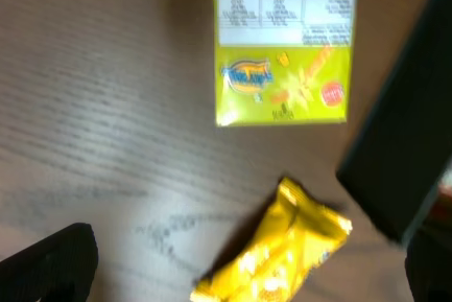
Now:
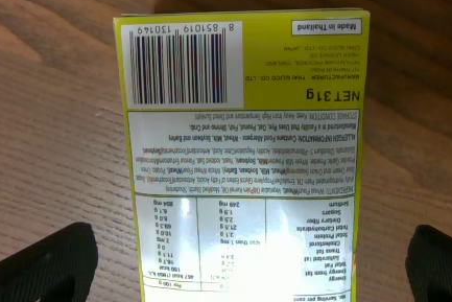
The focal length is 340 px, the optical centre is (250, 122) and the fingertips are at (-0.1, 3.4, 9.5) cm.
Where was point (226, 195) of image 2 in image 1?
out of view
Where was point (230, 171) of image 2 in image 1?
out of view
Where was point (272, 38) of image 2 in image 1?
out of view
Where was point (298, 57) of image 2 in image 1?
out of view
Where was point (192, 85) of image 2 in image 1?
out of view
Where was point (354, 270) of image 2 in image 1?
[356, 14]
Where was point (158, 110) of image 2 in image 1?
out of view
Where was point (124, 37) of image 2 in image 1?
out of view
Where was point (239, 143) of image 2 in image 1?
out of view
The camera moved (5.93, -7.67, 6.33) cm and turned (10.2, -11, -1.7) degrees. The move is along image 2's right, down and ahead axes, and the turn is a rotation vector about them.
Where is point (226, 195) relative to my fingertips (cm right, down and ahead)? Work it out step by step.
Match in image 1: out of view, so can't triangulate
Depth ≈ 11.2 cm
Right of the camera = (x - centre x) * depth / focal length = (226 - 250) * 11.2 / 340 = -0.8 cm
Down from the camera = (y - centre y) * depth / focal length = (195 - 122) * 11.2 / 340 = 2.4 cm
Offset = (right, down, depth) - fingertips = (-0.8, 2.4, 11.2) - (-0.1, 3.4, 9.5) = (-0.7, -1.0, 1.7) cm
Would closing now pinch that exact spot? no
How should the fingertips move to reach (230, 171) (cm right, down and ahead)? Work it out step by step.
Match in image 1: out of view, so can't triangulate
Depth ≈ 11.0 cm
Right of the camera = (x - centre x) * depth / focal length = (230 - 250) * 11.0 / 340 = -0.6 cm
Down from the camera = (y - centre y) * depth / focal length = (171 - 122) * 11.0 / 340 = 1.6 cm
Offset = (right, down, depth) - fingertips = (-0.6, 1.6, 11.0) - (-0.1, 3.4, 9.5) = (-0.5, -1.8, 1.5) cm
Would closing now pinch that exact spot? no
